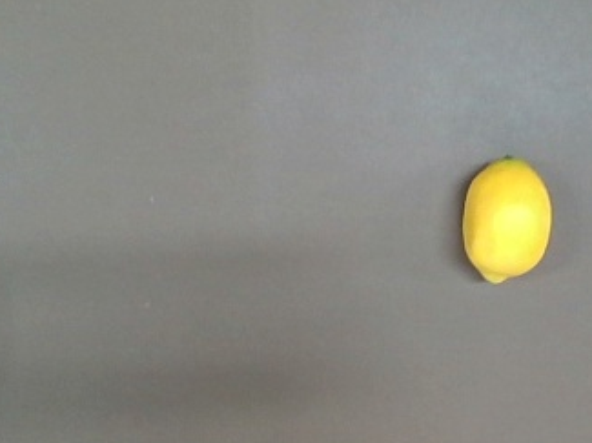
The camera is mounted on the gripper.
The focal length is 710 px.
(1) For a two-finger grasp, how wide is the lemon at [507, 199]? Answer in a sentence.
Solution: For the lemon at [507, 199], the width is 2.4 inches.
(2) Work out how far the lemon at [507, 199] is from the camera's viewpoint. Answer in a sentence.
Solution: The photo places the lemon at [507, 199] at a depth of 19.3 inches.
